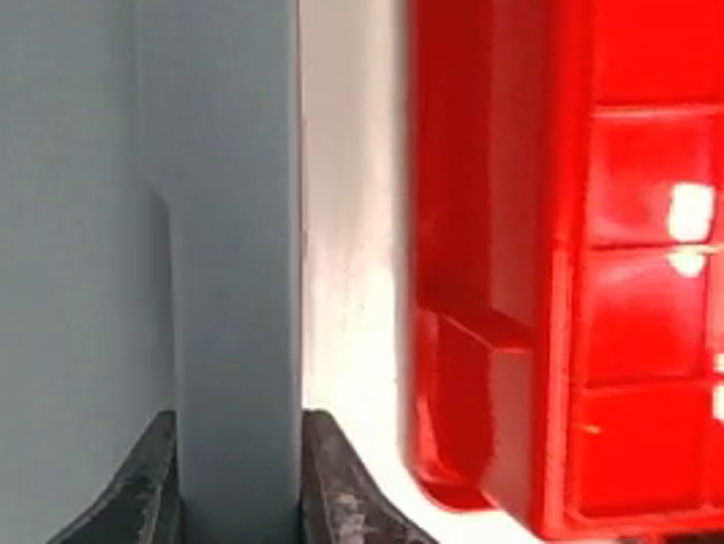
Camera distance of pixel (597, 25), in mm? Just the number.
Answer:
278
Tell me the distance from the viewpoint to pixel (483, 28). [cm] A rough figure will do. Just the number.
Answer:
30
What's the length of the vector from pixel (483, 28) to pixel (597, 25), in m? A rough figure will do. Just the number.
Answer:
0.04
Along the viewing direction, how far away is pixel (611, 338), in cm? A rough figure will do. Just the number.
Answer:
30
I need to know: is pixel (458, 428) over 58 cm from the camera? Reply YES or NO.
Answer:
NO
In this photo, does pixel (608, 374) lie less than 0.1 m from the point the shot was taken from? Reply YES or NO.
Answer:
NO
